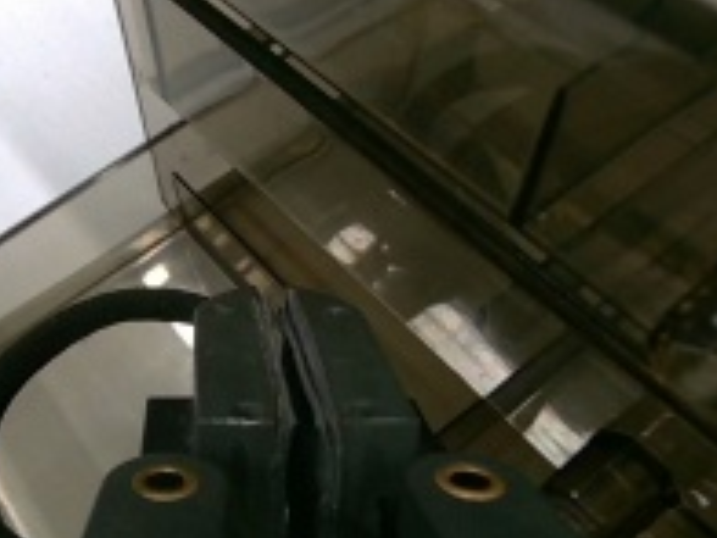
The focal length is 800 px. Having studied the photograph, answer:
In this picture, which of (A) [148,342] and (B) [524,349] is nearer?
(B) [524,349]

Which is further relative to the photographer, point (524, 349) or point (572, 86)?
point (524, 349)

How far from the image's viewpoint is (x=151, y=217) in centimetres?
15.9

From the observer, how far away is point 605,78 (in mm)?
69

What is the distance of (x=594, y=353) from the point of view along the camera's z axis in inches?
3.44

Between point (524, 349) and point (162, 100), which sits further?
point (162, 100)

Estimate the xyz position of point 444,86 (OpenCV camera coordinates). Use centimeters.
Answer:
(0.8, -1.9, 8.5)

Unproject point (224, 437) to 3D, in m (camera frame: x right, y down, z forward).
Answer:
(-0.012, 0.016, 0.073)

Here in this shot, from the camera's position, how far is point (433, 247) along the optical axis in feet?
0.330

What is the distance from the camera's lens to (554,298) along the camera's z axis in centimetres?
8.8

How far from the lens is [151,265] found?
6.51 inches

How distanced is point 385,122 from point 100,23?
15.2 cm

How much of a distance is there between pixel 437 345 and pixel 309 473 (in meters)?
0.036

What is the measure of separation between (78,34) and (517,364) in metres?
0.169

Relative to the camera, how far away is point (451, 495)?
0.069 meters

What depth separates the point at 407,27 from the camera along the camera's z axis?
0.277 feet

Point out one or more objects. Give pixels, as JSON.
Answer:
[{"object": "black ring", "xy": [34, 415]}]

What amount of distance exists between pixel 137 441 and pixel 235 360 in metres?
0.070
